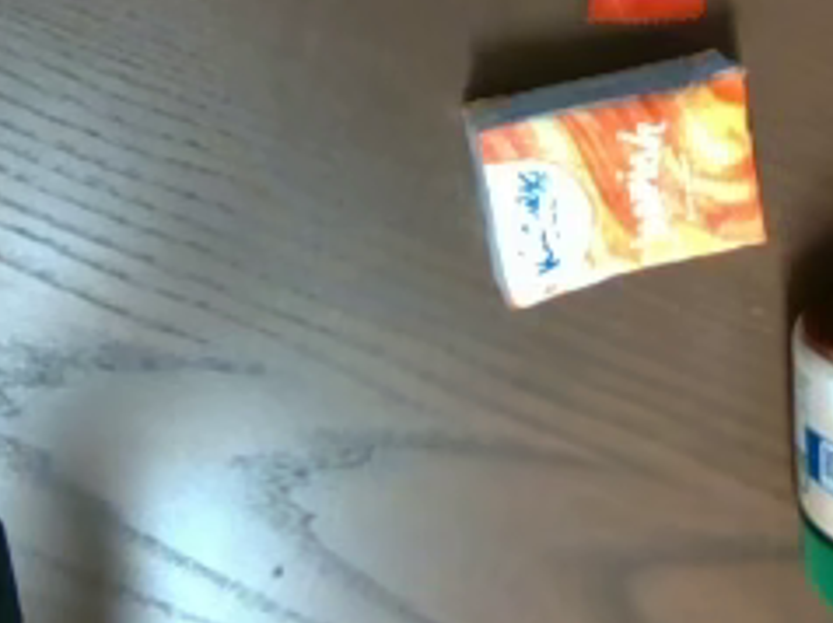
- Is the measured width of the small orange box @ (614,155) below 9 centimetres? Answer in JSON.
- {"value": true}
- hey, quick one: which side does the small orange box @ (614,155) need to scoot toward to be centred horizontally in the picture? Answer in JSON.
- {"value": "left"}
